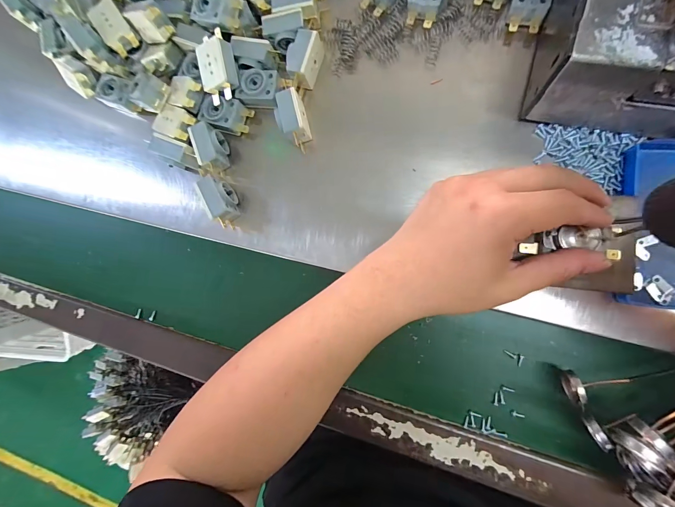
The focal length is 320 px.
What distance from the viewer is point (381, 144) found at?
0.282 meters

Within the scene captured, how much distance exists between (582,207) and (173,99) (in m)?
0.334

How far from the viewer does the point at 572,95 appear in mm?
208

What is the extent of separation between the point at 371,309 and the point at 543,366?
15.9 cm

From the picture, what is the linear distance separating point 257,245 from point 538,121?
0.250 meters

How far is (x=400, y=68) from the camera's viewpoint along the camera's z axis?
281 mm

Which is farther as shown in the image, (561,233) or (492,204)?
(561,233)

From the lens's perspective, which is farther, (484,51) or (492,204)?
(484,51)

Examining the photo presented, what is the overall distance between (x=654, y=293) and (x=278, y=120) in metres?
0.306

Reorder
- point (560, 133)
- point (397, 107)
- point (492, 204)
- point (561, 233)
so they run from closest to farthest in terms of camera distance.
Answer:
point (492, 204) → point (561, 233) → point (560, 133) → point (397, 107)

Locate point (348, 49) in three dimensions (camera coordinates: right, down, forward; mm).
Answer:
(10, -176, 280)

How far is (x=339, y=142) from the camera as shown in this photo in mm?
291

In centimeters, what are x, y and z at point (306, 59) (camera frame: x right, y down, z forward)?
(-2.6, -16.0, 26.8)

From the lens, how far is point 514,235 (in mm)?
178

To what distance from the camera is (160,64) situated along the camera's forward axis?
299mm

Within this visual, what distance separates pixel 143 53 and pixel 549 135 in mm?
367

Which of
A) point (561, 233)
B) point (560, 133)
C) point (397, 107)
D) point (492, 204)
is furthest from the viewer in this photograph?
point (397, 107)

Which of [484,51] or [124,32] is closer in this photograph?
[484,51]

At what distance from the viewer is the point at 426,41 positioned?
0.273 metres

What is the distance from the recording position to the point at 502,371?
265 millimetres

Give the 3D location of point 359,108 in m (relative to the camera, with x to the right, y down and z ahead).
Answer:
(0.020, -0.129, 0.289)

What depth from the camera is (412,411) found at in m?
0.277

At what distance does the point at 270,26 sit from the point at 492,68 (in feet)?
0.622
